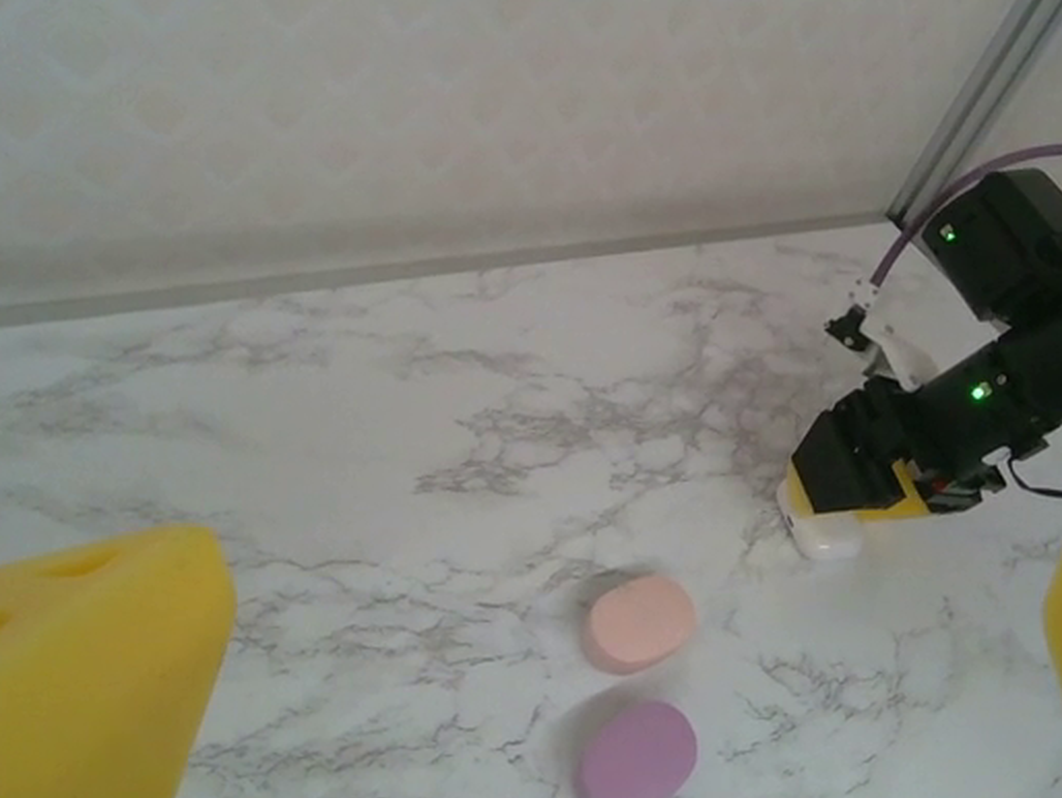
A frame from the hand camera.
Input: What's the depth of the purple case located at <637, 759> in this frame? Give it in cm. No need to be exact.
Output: approximately 36 centimeters
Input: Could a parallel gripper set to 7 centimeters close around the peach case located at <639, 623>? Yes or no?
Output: yes
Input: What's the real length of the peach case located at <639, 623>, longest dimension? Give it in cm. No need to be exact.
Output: approximately 6 centimeters
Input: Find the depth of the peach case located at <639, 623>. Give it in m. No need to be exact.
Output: approximately 0.41 meters
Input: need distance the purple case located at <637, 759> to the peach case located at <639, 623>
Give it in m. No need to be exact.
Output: approximately 0.07 meters
